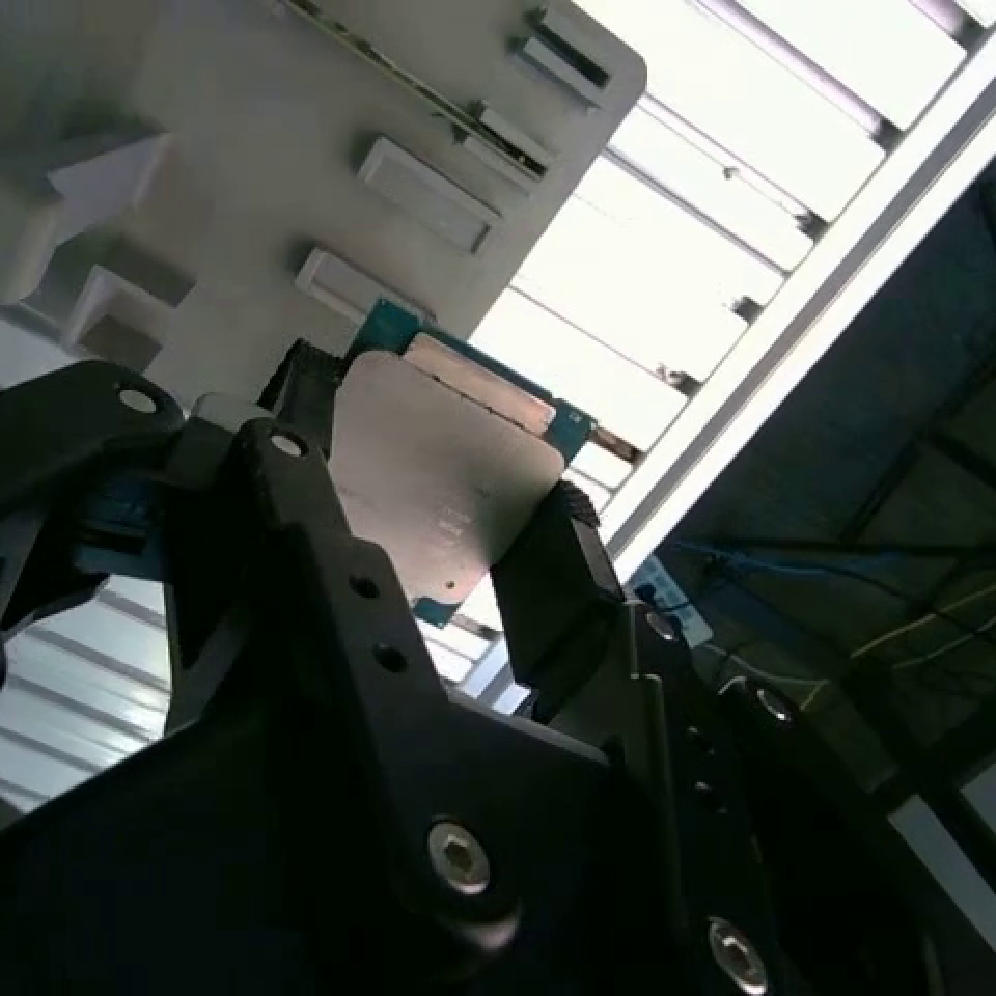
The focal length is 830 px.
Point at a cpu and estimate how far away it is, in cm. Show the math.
Location: (445, 488)
Opposite edges: (335, 397), (517, 532)
Span in pixels = sqrt((517 - 335)^2 + (532 - 397)^2) = 227 px
Physical span ≈ 4.3 cm
Depth = focal length * physical span / span in pixels = 830 * 4.3 / 227 = 15.7 cm
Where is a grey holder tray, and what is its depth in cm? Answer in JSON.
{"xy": [301, 169], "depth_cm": 31.4}
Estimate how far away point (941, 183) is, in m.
0.320
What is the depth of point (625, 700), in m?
0.104
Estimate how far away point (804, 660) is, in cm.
141.8
